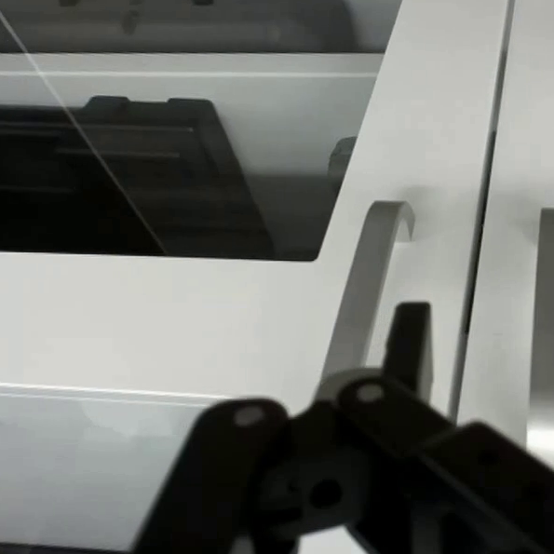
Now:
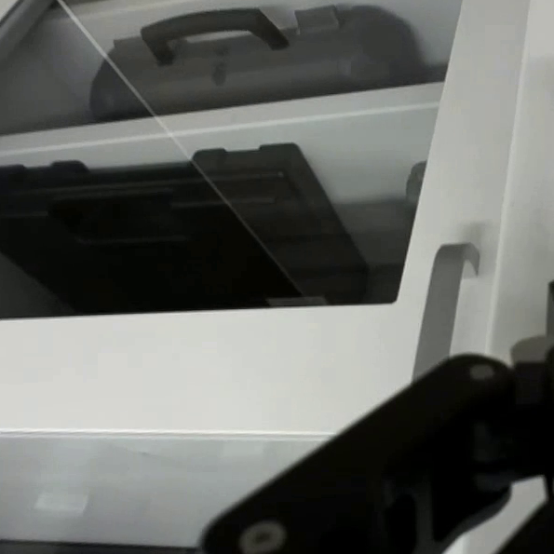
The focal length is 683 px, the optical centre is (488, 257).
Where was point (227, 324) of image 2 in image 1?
[111, 270]
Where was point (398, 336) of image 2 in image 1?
[316, 298]
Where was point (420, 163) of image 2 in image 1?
[349, 138]
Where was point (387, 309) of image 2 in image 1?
[305, 267]
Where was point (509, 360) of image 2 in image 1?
moved
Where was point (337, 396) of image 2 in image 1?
[236, 356]
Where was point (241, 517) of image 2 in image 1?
on the gripper
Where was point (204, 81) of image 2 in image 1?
[111, 27]
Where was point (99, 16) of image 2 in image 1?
out of view
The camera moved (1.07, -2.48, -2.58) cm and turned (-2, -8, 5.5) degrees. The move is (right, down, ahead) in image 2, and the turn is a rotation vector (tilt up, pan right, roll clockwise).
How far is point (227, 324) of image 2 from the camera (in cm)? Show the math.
In image 1: (111, 270)
Lens distortion: small
Without the rotation = (111, 270) rotated by (2, 8, -5.5) degrees = (229, 275)
Disparity in y = 275 - 324 = -49 px
Pixels from centre = 275 - 257 = 18 px
Depth = (focal length × move down - pixels from centre × move ahead) / disparity = (683 × (-2.48) - 18 × (-2.58)) / (-49) = (-1693.84 - (-46.44)) / (-49) = -1647.4 / (-49) = 33.6 cm
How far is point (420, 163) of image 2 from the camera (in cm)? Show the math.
In image 1: (349, 138)
Lens distortion: small
Without the rotation = (349, 138) rotated by (2, 8, -5.5) degrees = (434, 125)
Disparity in y = 125 - 163 = -38 px
Pixels from centre = 125 - 257 = -132 px
Depth = (focal length × move down - pixels from centre × move ahead) / disparity = (683 × (-2.48) - (-132) × (-2.58)) / (-38) = (-1693.84 - 340.56) / (-38) = -2034.4 / (-38) = 53.5 cm
